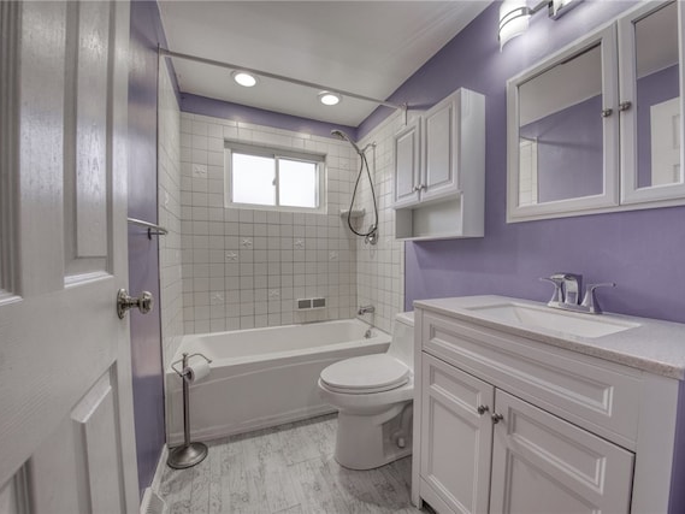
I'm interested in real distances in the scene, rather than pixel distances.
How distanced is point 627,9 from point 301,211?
2.37m

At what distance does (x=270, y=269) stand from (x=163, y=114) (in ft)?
4.58

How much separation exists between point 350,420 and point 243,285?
60.4 inches

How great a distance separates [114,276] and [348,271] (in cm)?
240

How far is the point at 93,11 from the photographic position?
545 millimetres

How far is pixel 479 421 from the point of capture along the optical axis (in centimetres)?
97

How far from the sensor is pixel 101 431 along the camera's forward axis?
56 centimetres

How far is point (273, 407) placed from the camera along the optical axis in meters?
1.93

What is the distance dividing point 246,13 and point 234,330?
2246mm

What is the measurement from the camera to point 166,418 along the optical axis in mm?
1727

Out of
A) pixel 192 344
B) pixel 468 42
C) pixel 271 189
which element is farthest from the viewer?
pixel 271 189

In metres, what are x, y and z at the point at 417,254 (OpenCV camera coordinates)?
(0.54, -0.02, 2.06)

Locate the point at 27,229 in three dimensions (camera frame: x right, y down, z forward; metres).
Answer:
(-0.39, -0.03, 0.37)

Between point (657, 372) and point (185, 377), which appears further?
point (185, 377)

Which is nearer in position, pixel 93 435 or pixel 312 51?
pixel 93 435

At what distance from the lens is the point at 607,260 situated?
1.03m

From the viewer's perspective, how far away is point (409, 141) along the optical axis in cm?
182

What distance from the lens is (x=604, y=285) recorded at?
102 cm

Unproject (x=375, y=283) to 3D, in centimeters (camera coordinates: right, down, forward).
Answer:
(31, 24, 265)

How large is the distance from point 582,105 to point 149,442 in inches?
93.3

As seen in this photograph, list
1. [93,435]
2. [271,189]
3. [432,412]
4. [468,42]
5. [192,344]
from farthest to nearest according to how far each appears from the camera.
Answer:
1. [271,189]
2. [192,344]
3. [468,42]
4. [432,412]
5. [93,435]

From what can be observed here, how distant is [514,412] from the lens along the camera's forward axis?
0.86 metres

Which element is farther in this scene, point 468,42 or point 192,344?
point 192,344
